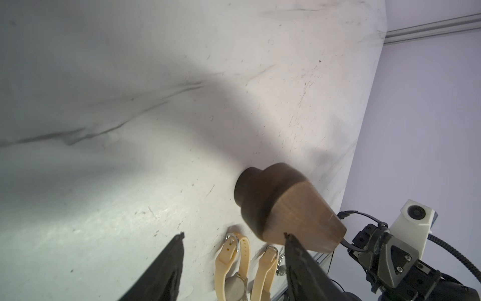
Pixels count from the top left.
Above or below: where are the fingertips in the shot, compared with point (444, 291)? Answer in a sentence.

In the shot, the fingertips are above point (444, 291).

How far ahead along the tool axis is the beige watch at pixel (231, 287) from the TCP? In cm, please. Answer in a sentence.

The forward distance from the fingertips along the tool axis to the beige watch at pixel (231, 287) is 5.2 centimetres.

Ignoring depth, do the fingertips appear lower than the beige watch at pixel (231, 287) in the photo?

No.

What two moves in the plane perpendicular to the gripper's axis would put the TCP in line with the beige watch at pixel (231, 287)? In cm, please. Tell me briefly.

You'd move 0.6 centimetres left and 15.2 centimetres down.

